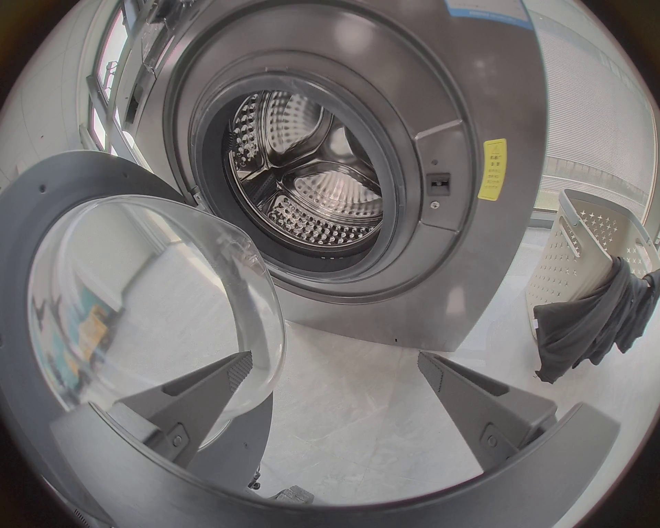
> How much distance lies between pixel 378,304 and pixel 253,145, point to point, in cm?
Approx. 52.5 cm
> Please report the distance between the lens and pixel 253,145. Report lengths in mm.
Approx. 427 mm
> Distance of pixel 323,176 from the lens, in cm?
Approx. 47.9 cm
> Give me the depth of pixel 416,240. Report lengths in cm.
Approx. 19.0 cm
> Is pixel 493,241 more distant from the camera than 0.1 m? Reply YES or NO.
YES
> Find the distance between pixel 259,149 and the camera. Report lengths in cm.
Approx. 45.7 cm
